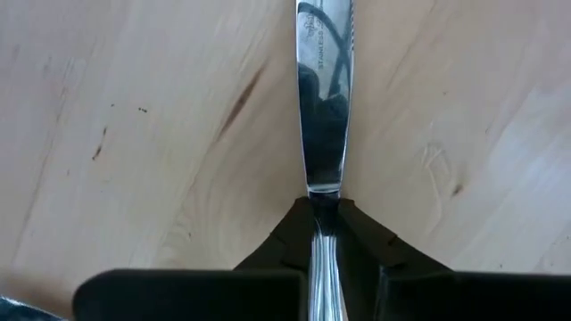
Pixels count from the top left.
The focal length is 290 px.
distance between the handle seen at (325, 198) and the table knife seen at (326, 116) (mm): 28
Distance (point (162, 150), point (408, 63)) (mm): 89
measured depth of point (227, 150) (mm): 101
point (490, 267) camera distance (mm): 114
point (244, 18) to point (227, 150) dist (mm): 43
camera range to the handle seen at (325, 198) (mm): 99
